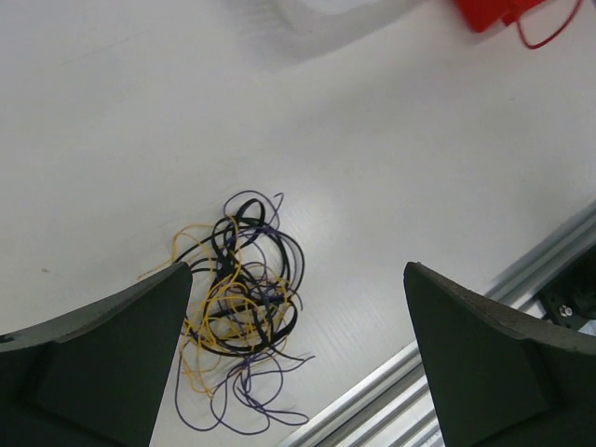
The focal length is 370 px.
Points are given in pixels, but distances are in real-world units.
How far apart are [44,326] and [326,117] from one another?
1.262 feet

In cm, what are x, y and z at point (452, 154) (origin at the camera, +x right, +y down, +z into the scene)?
(19.2, -9.5, 46.0)

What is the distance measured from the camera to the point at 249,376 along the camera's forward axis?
1.232 feet

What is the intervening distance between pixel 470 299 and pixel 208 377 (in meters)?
0.327

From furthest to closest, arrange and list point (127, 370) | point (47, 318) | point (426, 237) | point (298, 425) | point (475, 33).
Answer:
point (475, 33)
point (426, 237)
point (298, 425)
point (47, 318)
point (127, 370)

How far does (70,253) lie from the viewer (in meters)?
0.350

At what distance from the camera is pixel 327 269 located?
40.7cm

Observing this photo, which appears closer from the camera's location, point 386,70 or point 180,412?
point 180,412

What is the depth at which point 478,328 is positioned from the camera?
89 mm

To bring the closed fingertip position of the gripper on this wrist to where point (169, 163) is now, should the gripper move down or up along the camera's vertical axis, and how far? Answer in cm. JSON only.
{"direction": "up", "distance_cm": 8.6}

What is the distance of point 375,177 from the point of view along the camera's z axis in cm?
43.2

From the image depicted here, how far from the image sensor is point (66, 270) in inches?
13.70

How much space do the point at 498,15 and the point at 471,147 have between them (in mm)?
163

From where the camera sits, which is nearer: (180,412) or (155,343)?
(155,343)

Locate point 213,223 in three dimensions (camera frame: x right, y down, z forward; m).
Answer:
(-0.091, -0.006, 0.384)

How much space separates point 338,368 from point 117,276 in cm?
24.9

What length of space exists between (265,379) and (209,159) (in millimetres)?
239

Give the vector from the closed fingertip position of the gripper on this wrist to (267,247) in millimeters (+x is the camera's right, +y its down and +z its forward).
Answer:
(-33, 2, 244)

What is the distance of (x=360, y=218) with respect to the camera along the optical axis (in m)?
0.422

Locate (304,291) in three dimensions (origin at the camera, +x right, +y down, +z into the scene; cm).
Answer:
(0.5, 6.7, 39.9)

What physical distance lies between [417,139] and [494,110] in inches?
5.02

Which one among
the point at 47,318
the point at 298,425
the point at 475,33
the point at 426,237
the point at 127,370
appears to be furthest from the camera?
the point at 475,33

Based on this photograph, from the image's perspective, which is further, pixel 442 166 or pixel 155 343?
pixel 442 166

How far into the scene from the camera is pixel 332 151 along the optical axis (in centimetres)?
42.3

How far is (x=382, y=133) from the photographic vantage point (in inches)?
17.33

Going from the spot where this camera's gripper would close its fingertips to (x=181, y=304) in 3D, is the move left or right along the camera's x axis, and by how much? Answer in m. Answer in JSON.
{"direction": "left", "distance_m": 0.044}

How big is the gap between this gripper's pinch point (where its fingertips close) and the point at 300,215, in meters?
0.259
